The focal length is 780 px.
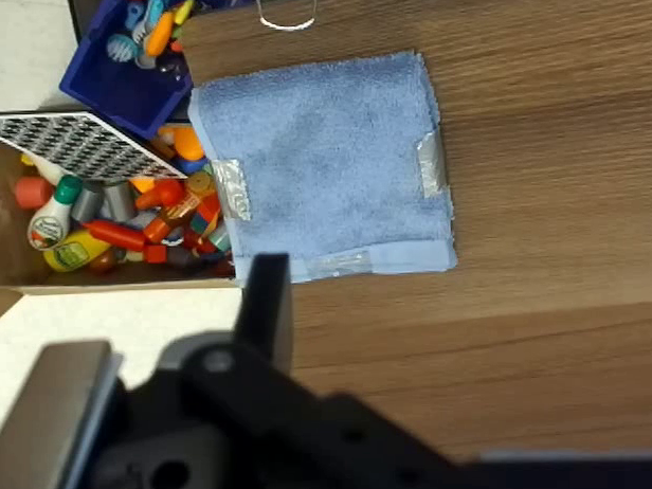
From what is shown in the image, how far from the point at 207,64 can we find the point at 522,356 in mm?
337

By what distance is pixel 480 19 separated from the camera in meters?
0.511

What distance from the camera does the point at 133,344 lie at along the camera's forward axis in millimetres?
1782

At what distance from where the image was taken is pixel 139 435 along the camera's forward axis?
0.367ft

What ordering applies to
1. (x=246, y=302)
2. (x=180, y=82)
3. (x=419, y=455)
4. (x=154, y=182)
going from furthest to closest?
(x=154, y=182) > (x=180, y=82) > (x=246, y=302) > (x=419, y=455)

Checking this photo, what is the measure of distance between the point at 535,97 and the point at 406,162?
0.100 m

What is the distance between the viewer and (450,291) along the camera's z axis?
24.03 inches

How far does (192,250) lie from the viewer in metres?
1.471

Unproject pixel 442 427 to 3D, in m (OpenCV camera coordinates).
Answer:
(0.101, 0.157, 0.675)

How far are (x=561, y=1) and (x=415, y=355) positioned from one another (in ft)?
0.996

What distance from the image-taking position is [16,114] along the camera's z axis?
3.885 feet

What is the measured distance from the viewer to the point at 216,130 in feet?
1.878

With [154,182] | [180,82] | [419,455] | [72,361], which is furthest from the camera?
[154,182]

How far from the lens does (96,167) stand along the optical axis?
1.362 meters

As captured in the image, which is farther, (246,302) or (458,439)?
(458,439)

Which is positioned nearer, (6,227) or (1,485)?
(1,485)

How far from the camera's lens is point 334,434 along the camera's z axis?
0.303 feet

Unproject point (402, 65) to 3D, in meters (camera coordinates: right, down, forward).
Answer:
(0.053, -0.123, 0.524)

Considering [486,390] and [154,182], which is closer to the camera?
[486,390]

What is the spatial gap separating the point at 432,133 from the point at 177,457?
1.468 feet

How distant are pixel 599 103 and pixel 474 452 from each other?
0.328m

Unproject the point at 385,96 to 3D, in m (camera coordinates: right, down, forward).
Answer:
(0.042, -0.103, 0.532)

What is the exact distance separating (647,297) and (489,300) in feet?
0.390
